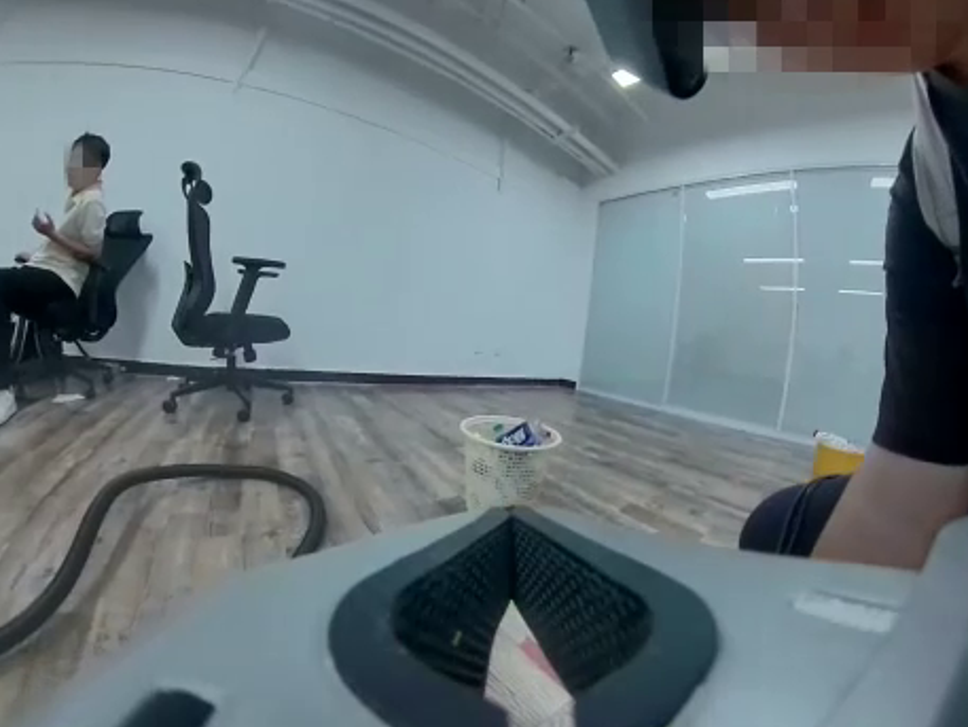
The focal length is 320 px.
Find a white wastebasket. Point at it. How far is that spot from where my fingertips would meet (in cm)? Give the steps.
Where the fingertips would meet: pixel (524, 503), depth ≈ 11.0 cm
White wastebasket: pixel (507, 452), depth ≈ 73.3 cm
Ahead = object depth - fingertip depth = 73.3 - 11.0 = 62.3 cm
Right of the fingertips ≈ 0.3 cm
Down from the fingertips ≈ 17.4 cm
Straight-line distance = sqrt(ahead^2 + right^2 + down^2) = sqrt(62.3^2 + 0.3^2 + 17.4^2) = 64.7 cm
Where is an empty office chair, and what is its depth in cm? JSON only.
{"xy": [248, 329], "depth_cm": 134.4}
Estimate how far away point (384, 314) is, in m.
2.556
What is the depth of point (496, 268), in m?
3.184
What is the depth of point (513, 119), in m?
2.758
